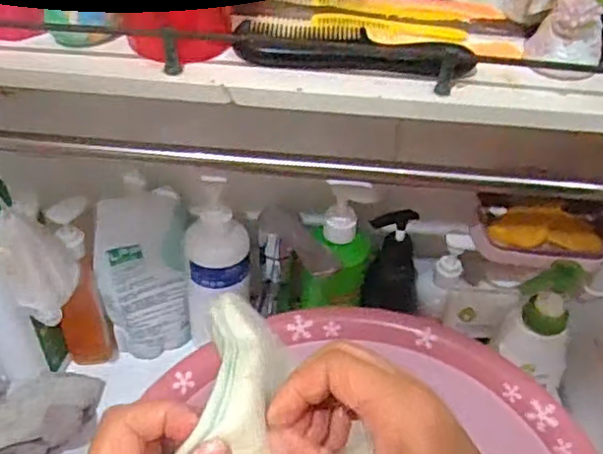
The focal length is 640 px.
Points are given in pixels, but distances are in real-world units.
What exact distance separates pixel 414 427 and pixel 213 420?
8.6cm

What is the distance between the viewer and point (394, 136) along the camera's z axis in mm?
609

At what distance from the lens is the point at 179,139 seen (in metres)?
0.642

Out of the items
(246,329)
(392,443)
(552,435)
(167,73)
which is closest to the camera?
(392,443)

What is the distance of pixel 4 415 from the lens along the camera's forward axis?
61.6cm

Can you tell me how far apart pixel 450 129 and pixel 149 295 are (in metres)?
0.352

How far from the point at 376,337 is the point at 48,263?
0.298 m

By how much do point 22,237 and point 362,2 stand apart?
0.344 meters

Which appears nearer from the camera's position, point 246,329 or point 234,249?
point 246,329

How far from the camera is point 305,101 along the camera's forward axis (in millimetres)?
445

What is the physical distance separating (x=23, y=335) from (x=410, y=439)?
46.5 centimetres

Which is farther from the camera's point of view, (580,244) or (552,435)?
(580,244)

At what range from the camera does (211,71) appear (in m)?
0.451

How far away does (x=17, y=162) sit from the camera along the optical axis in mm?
618

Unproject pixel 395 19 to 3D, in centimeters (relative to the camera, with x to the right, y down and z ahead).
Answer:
(7.5, -16.5, 50.8)

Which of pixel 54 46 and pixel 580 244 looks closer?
pixel 54 46

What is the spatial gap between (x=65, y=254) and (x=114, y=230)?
0.167 ft

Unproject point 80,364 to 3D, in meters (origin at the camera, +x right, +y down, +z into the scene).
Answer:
(-0.245, 0.152, 0.709)

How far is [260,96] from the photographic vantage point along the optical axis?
1.453 feet

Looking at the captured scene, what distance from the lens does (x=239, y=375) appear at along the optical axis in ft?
0.986

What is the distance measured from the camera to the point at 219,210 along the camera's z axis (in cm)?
61.1

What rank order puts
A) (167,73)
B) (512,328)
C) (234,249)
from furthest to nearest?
(234,249) > (512,328) > (167,73)

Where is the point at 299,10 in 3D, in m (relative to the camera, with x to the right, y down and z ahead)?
(-0.002, -0.171, 0.508)
